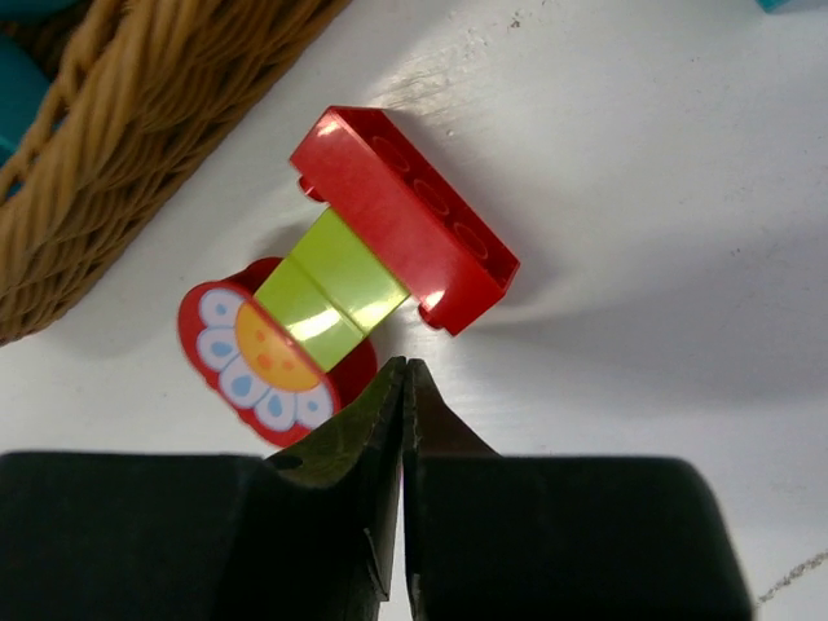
What's the biggest dimension of the green block @ (334,258), in meters? -> 0.031 m
Range to the green block @ (334,258), in meters? -> 0.138 m
